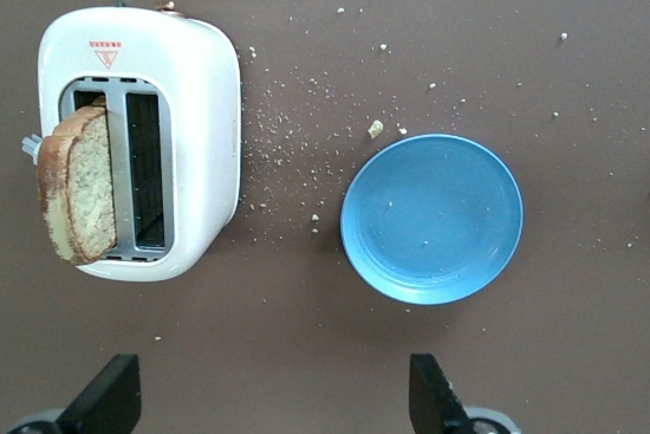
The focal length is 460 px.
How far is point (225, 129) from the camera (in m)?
0.428
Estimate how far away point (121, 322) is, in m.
0.579
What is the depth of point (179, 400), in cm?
60.7
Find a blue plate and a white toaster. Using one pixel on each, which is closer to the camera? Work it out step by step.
Blue plate: at (431, 215), depth ~ 51.8 cm
White toaster: at (163, 67), depth ~ 33.6 cm
Depths: 33.6 < 51.8
Closer: white toaster
